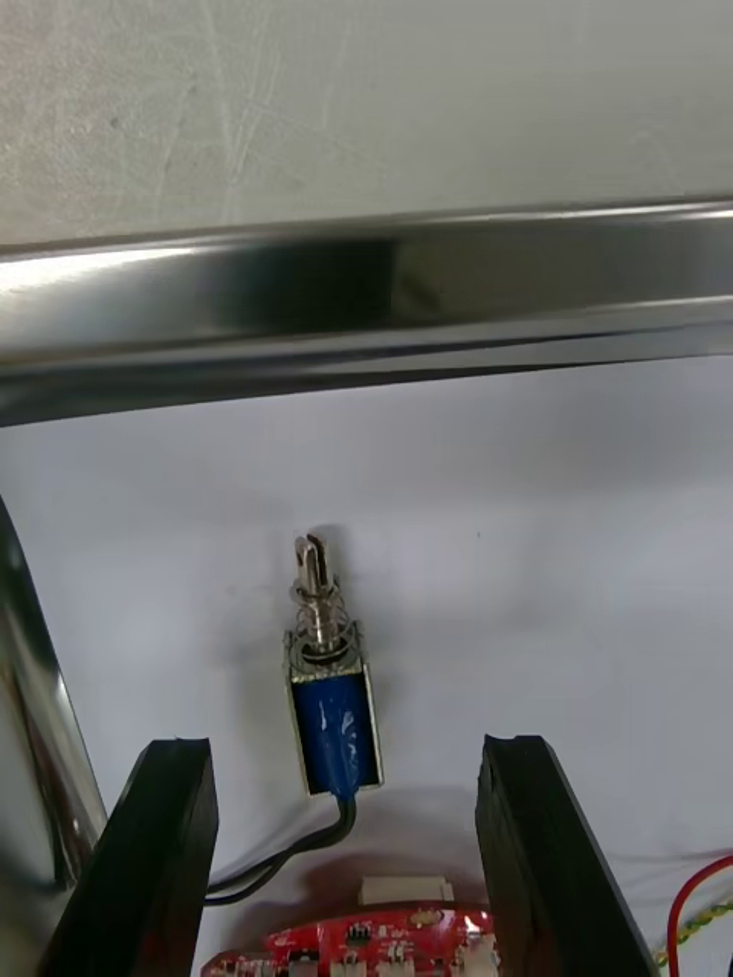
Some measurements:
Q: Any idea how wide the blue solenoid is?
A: Somewhere near 0.5 inches.
